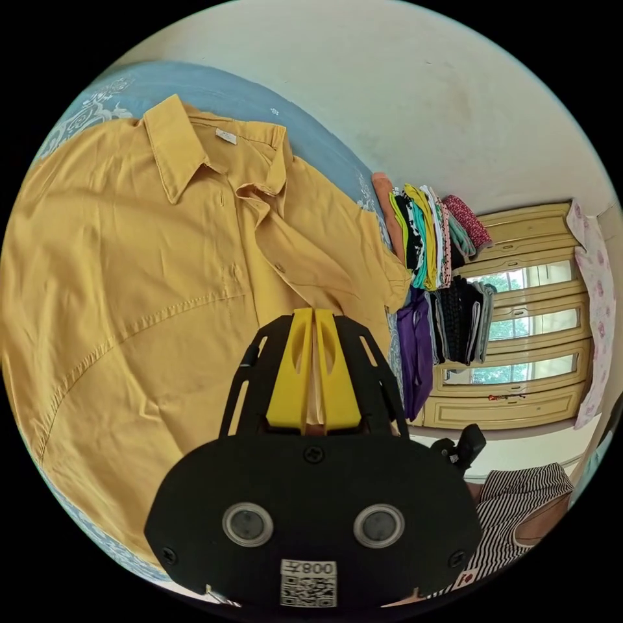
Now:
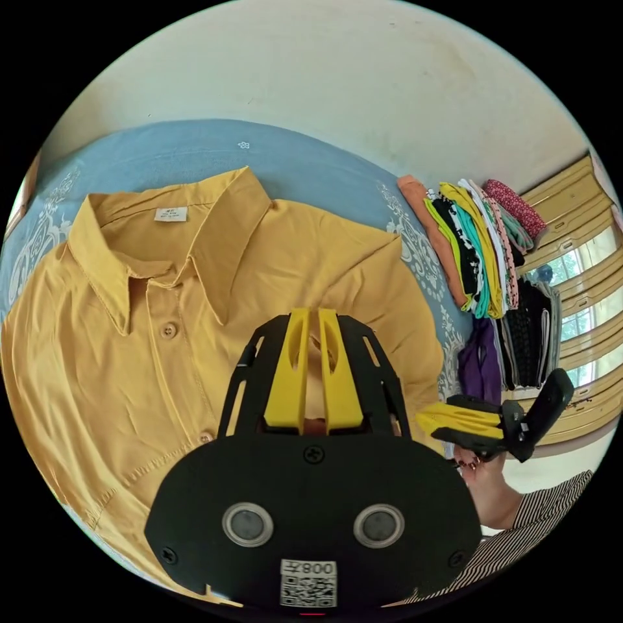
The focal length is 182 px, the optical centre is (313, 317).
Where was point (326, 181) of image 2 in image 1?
[323, 157]
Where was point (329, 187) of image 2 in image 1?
[324, 161]
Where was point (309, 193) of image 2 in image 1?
[312, 160]
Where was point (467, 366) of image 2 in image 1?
[403, 321]
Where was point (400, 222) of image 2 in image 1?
[366, 204]
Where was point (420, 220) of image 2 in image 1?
[382, 208]
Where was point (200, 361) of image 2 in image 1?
[238, 229]
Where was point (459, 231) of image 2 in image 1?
[411, 221]
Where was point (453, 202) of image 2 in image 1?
[411, 200]
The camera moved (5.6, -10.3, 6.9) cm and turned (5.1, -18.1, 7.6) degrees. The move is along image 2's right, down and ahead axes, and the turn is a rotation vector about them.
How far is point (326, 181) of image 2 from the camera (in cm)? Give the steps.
Same point in image 1: (323, 157)
Lens distortion: too large to triangulate
Depth by eye ≈ 25.7 cm
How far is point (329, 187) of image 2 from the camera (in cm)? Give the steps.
Same point in image 1: (324, 161)
Lens distortion: too large to triangulate
Depth by eye ≈ 25.6 cm
